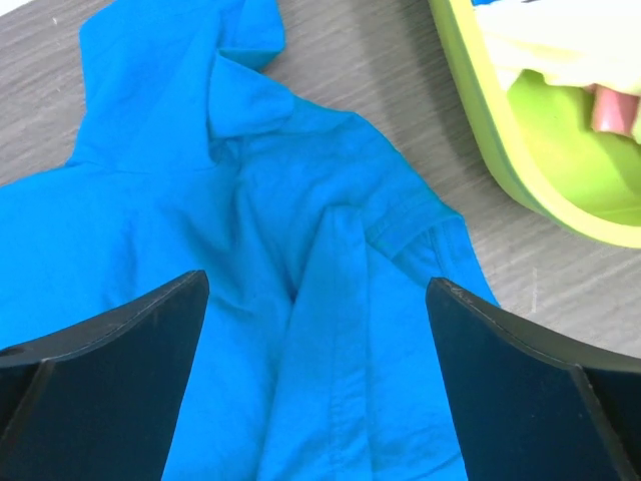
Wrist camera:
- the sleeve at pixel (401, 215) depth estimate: 23.0 centimeters
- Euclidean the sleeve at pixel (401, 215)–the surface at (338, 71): 10.1 centimeters
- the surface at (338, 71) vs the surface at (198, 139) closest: the surface at (198, 139)
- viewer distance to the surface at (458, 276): 23.5 centimeters
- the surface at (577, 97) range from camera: 23.7 centimeters
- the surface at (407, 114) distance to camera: 24.5 centimeters
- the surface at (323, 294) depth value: 23.5 centimeters
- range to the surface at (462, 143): 24.3 centimeters
